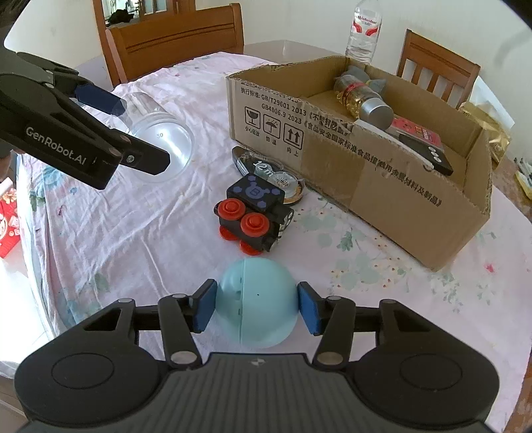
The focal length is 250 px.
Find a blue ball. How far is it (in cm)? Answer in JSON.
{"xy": [257, 307], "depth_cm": 11.9}
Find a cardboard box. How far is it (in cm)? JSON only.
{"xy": [285, 110], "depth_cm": 18.3}
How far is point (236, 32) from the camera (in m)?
0.552
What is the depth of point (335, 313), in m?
0.082
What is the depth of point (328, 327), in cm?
7.3
